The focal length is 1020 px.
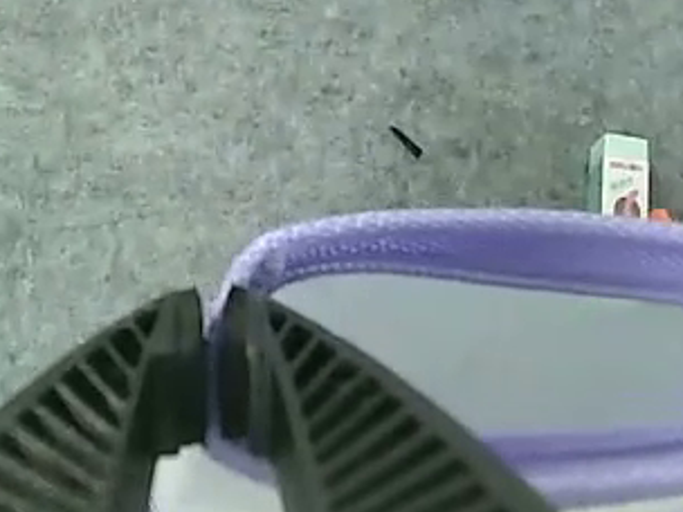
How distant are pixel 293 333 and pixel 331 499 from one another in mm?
31

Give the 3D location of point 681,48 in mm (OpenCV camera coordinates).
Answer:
(111, -68, 339)

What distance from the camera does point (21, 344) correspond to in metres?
0.292

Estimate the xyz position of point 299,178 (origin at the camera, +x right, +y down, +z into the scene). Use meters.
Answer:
(-0.013, -0.023, 0.310)

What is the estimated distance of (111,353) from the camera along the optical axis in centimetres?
11.6

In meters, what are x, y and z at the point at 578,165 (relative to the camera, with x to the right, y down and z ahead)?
(0.075, -0.029, 0.332)

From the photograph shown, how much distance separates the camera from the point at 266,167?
1.010 ft

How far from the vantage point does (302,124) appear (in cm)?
31.0

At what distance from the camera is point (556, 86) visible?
12.97 inches

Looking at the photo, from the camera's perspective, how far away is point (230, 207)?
0.305m

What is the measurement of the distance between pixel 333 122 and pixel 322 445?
0.722 feet

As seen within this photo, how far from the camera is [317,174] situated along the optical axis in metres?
0.311

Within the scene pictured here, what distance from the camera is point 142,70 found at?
0.299m

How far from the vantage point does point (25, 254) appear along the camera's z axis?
0.292 metres
